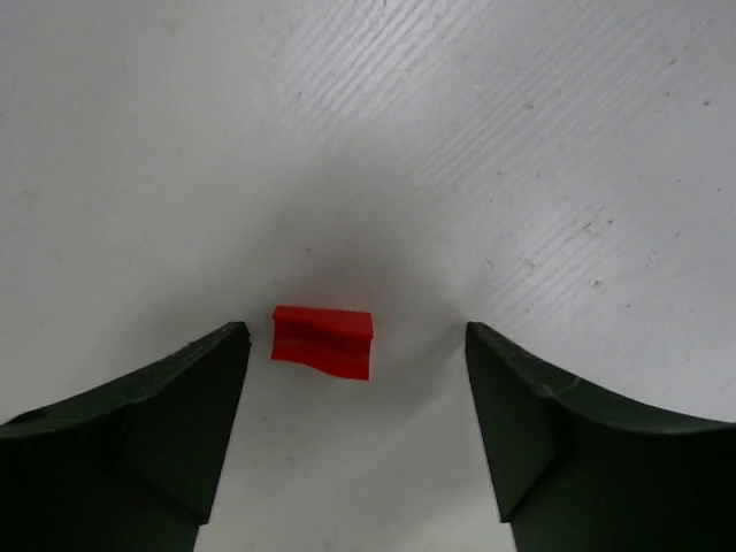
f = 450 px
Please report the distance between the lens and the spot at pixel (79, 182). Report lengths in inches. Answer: Approximately 5 in.
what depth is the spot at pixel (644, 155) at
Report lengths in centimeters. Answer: Approximately 14 cm.
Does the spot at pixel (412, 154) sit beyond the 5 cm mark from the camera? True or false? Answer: True.
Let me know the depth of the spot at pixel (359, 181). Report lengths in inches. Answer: Approximately 5 in.
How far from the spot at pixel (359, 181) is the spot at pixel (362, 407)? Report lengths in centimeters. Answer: Approximately 8 cm.
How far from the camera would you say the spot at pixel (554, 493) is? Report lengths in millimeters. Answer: Approximately 77 mm.
